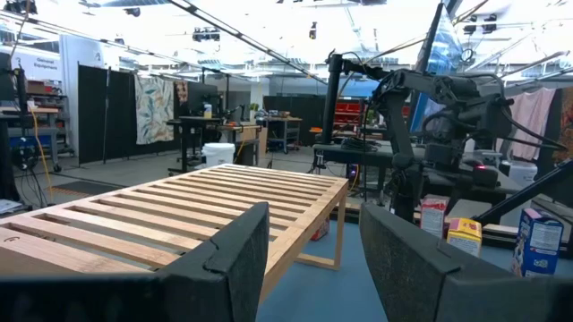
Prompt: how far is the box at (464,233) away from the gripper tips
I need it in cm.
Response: 38.7 centimetres.

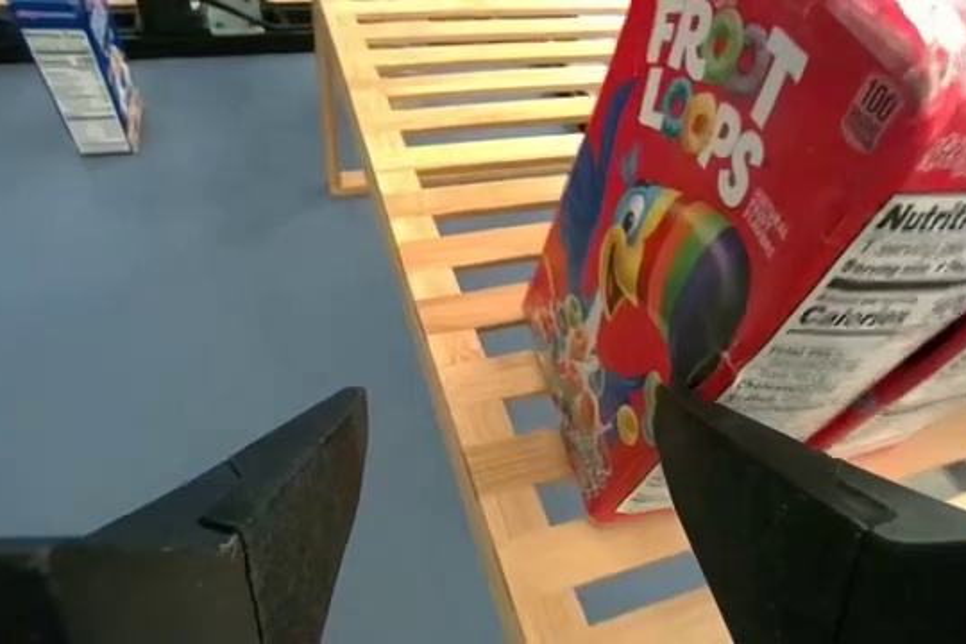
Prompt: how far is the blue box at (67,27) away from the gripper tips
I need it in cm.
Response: 43.5 centimetres.

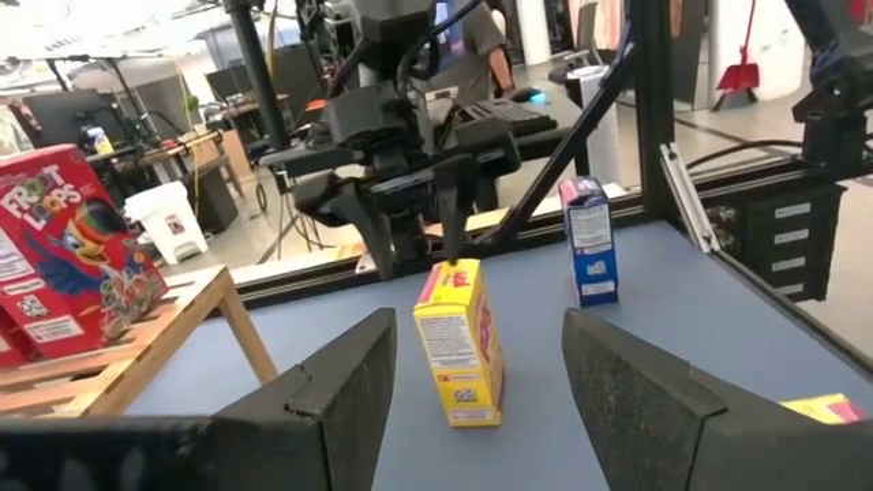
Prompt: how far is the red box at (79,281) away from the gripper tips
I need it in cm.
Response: 28.7 centimetres.

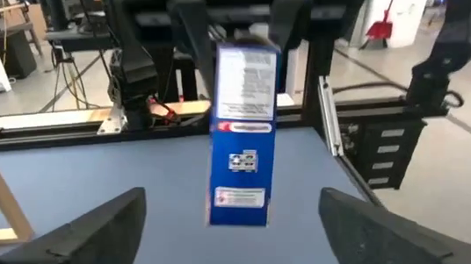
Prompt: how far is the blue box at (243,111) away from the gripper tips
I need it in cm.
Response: 7.7 centimetres.

